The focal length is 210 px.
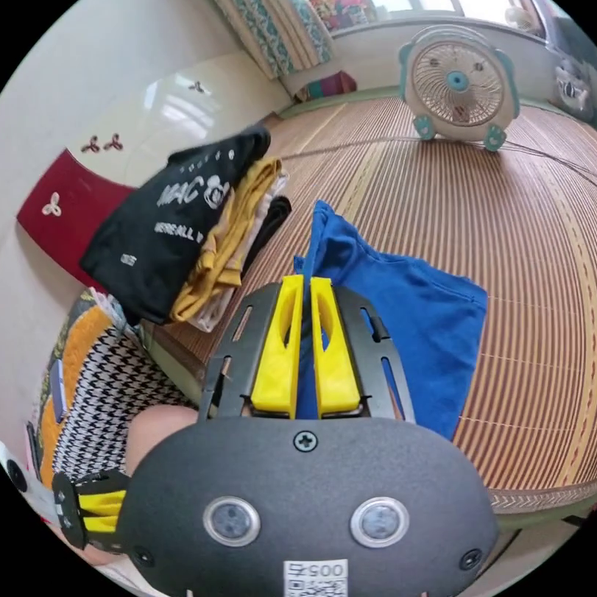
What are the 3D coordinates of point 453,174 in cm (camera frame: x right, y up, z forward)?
(30.8, 24.6, 29.3)

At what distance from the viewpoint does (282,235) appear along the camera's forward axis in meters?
0.403

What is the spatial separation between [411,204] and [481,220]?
0.411 ft

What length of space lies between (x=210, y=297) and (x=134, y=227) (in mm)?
187

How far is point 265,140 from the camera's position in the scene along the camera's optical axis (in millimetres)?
297

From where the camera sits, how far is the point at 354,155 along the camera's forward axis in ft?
1.496

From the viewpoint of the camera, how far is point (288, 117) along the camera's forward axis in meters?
1.037

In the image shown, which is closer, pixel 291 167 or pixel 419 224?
pixel 419 224

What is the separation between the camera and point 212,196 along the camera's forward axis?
10.00 inches

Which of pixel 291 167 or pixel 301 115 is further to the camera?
pixel 301 115

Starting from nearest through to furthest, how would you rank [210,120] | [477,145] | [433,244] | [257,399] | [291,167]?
[257,399] < [433,244] < [477,145] < [291,167] < [210,120]

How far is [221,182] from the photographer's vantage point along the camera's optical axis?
10.19 inches

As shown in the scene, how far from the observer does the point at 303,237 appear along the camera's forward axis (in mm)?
371

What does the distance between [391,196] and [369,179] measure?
8.1cm

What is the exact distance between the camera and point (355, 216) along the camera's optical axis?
341 mm

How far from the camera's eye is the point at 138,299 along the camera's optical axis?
228 millimetres

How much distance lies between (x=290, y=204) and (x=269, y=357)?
403 millimetres

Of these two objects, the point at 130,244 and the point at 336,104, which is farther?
the point at 336,104

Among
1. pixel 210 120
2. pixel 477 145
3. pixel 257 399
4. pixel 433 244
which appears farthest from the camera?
pixel 210 120

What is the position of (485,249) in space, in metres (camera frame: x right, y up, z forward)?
(0.265, 0.066, 0.213)

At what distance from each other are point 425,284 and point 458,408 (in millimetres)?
145

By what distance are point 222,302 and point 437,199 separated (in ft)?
1.355

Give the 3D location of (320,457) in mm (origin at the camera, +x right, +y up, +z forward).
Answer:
(5, -40, 43)
